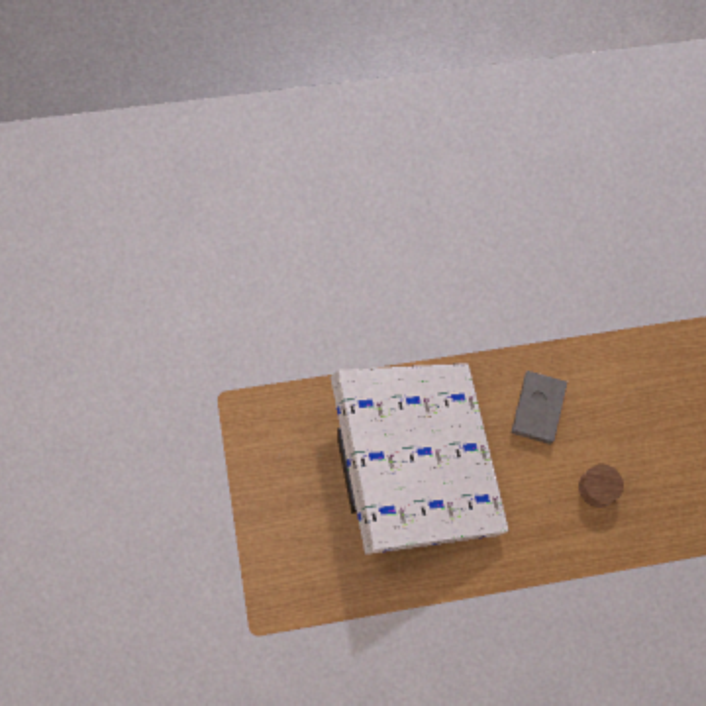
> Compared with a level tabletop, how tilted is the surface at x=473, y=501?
~21°.
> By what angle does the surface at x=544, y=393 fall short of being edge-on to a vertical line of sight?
~83°.
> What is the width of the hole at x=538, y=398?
~1.5 centimetres.
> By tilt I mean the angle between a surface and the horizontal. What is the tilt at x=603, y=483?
~0°.
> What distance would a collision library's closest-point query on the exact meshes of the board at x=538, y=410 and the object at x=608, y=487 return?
~4.1 centimetres.
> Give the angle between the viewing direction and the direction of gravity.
~19°.
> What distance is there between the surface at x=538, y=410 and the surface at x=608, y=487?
~9.9 centimetres.
